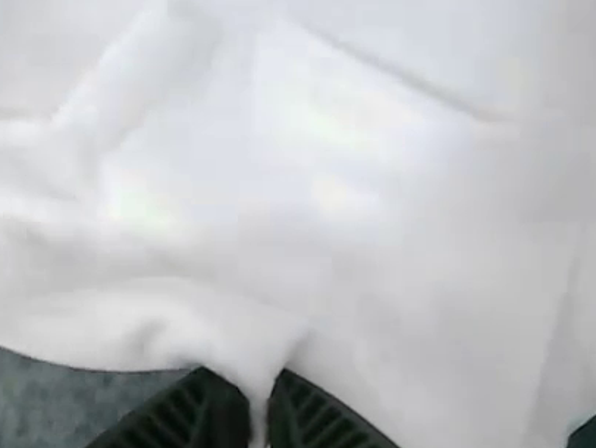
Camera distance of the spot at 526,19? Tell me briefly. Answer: Roughly 0.154 meters from the viewpoint.
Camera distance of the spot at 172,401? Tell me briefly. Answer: Roughly 0.112 meters from the viewpoint.
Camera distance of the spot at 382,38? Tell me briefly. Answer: Roughly 0.148 meters from the viewpoint.
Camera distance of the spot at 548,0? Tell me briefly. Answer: Roughly 0.155 meters from the viewpoint.
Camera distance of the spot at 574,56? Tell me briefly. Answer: Roughly 0.156 meters from the viewpoint.
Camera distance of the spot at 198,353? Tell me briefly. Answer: Roughly 0.127 meters from the viewpoint.
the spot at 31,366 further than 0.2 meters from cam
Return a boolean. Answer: False
